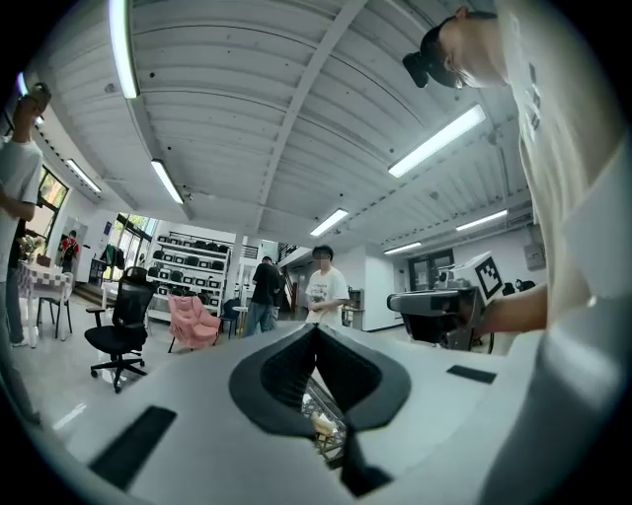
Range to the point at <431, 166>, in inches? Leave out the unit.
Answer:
67.7
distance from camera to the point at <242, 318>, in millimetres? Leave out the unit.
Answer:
2631
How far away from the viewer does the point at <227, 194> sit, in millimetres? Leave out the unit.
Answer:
2671
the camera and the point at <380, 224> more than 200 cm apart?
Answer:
yes
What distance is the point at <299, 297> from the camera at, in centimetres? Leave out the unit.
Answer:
647.2
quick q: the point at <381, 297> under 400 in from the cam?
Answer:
yes
